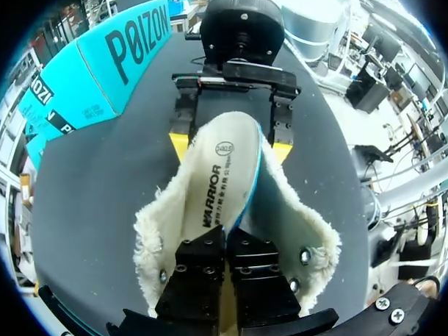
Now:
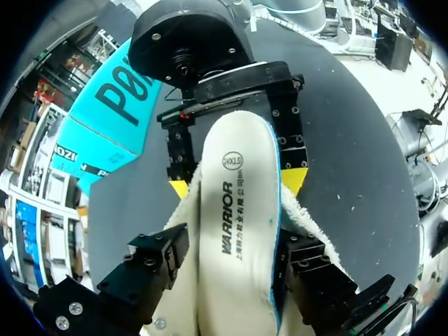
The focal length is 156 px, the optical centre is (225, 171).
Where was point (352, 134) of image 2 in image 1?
[320, 142]
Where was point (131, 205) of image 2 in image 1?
[100, 165]
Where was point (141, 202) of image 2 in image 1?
[114, 163]
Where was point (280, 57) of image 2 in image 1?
hidden
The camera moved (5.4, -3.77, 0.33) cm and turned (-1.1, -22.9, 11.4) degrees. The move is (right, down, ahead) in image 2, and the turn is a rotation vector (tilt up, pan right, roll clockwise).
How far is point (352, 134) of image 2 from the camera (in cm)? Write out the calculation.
Same point in image 1: (320, 142)
Lens distortion: too large to triangulate
Depth ≈ 12.3 cm
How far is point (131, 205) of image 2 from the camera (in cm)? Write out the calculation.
Same point in image 1: (100, 165)
Lens distortion: too large to triangulate
Depth ≈ 20.3 cm
